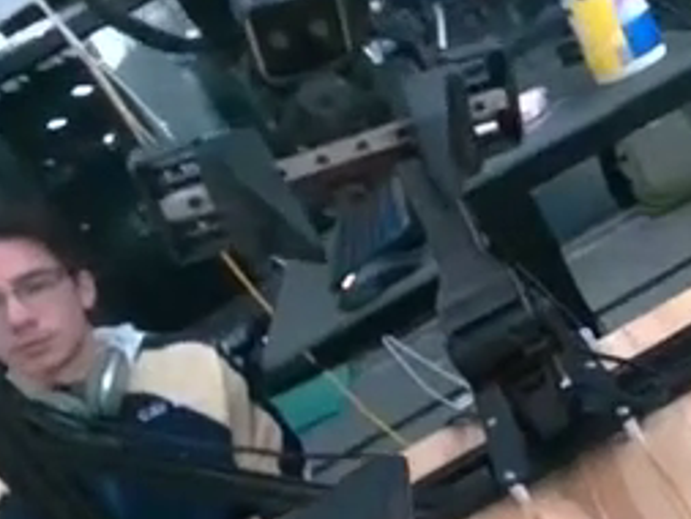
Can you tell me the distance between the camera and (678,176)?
3.47m

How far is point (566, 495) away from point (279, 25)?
43.5 centimetres

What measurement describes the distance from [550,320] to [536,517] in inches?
6.22

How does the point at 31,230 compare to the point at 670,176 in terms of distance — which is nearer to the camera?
the point at 31,230

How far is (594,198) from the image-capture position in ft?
12.43

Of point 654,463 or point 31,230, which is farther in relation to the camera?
point 31,230

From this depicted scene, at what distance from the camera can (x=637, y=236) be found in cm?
349.9

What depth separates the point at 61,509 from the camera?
74.5cm

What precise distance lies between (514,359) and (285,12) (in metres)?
0.38

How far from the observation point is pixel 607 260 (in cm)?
344.5

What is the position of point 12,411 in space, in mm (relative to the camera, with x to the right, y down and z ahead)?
(-248, 119, 741)

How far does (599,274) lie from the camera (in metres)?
3.37

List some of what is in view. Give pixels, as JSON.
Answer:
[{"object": "person", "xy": [176, 427]}]

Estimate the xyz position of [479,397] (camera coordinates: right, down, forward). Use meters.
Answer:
(0.117, 0.119, 0.759)

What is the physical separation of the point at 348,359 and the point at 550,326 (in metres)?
0.59

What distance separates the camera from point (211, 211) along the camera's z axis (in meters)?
0.43

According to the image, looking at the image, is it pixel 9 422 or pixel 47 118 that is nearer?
pixel 9 422

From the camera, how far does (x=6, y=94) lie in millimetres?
3972
